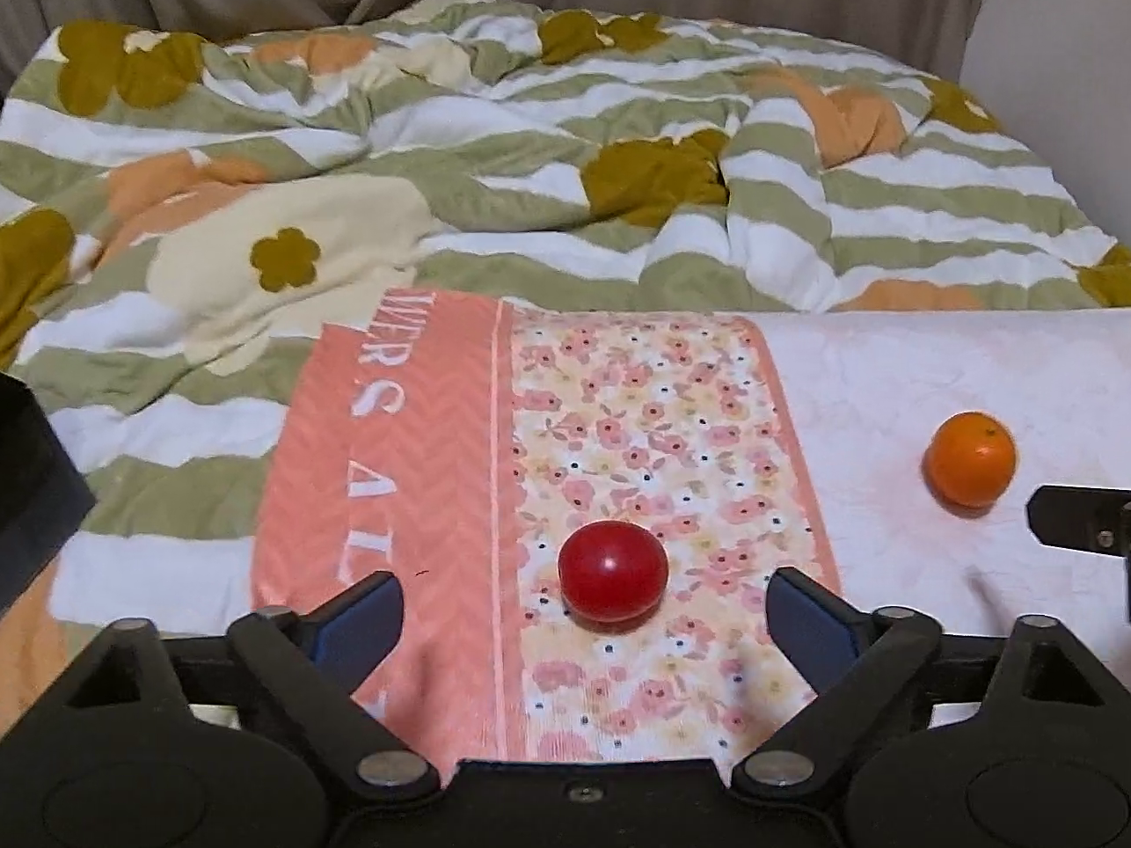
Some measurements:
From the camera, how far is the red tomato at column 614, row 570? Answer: 18.8 centimetres
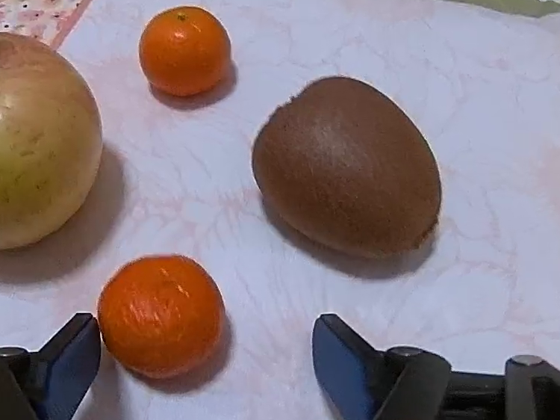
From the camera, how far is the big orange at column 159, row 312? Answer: 14.6 centimetres
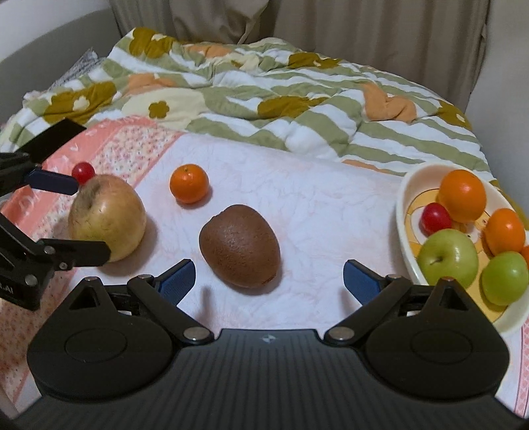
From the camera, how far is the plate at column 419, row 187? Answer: 22.5 centimetres
